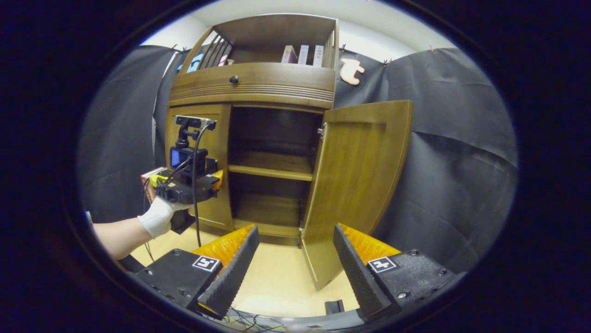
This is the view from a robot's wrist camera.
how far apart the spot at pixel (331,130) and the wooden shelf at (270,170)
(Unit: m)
0.235m
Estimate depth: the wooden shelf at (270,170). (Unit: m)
0.464m
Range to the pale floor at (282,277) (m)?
0.398m
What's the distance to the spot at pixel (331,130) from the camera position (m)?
0.346m
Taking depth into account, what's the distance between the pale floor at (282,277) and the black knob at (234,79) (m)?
0.749m
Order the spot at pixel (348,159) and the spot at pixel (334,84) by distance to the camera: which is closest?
the spot at pixel (348,159)
